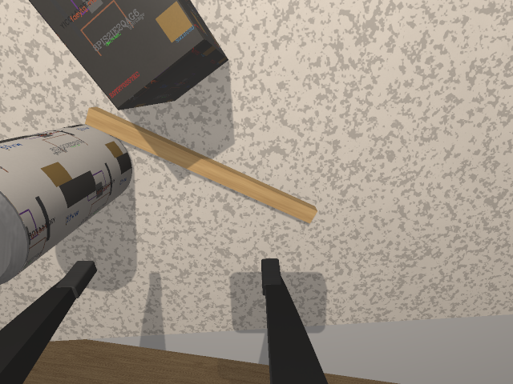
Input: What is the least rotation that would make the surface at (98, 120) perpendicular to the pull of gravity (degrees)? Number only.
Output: 0
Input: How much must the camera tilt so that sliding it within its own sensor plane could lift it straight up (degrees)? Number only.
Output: 69
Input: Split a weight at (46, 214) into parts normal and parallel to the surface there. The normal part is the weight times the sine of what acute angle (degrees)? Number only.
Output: 0
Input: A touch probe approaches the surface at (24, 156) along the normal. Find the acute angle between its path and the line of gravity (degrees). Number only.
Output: 90
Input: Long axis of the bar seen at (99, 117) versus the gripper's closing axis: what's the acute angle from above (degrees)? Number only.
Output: 26
